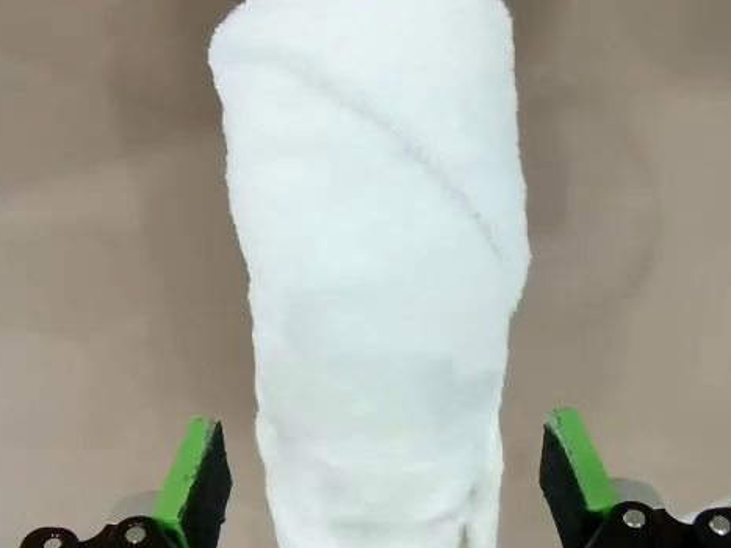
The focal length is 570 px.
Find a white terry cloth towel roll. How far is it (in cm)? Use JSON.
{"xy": [376, 295], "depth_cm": 13.3}
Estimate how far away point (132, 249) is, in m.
0.195
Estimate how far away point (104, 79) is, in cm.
17.9
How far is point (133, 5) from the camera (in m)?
0.173
